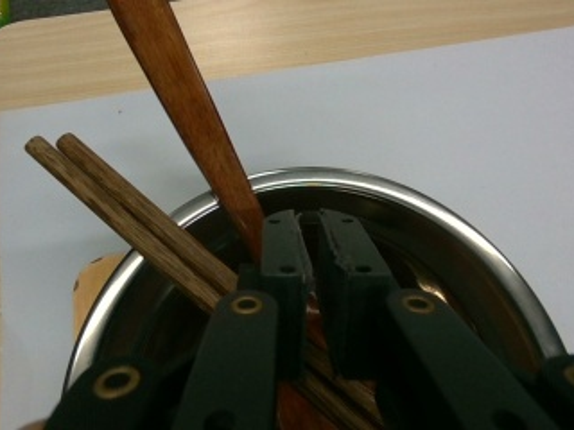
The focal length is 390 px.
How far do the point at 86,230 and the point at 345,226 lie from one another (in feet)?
0.418

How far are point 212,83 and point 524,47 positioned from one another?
0.590 feet

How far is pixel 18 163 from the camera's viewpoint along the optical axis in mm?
183

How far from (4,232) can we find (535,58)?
290 millimetres

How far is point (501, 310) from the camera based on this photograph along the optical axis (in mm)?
118

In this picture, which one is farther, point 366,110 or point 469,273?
point 366,110

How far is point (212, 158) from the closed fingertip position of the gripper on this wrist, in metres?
0.037

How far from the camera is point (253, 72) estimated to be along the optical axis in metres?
0.240

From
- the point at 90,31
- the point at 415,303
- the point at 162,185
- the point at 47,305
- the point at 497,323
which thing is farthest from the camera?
the point at 90,31

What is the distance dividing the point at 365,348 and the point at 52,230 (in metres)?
0.153

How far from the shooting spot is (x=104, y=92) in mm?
230

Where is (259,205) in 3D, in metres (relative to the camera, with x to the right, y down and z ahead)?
(-0.008, -0.003, 0.106)

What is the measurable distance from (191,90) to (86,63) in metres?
0.184

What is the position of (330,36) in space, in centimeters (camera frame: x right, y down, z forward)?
(2.9, -11.7, 25.5)

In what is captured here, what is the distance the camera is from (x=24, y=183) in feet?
0.586

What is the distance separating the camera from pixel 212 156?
97 millimetres

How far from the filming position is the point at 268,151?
0.627 ft

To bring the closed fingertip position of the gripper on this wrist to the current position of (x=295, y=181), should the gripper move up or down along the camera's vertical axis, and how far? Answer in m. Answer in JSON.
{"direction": "up", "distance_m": 0.018}

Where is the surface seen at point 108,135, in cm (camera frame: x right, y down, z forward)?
(-9.0, -4.0, 19.1)

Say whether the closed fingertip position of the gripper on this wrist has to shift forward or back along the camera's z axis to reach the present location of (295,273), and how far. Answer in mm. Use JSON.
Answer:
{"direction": "back", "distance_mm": 37}

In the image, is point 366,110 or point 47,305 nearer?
point 47,305

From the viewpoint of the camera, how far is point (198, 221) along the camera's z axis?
0.342 feet

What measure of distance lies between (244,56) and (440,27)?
0.133m

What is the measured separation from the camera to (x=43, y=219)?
172mm

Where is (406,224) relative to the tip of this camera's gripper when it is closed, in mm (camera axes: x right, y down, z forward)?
(33, -4, 16)

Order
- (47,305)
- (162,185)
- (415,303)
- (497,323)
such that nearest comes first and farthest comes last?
1. (415,303)
2. (497,323)
3. (47,305)
4. (162,185)

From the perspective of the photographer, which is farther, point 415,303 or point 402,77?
point 402,77
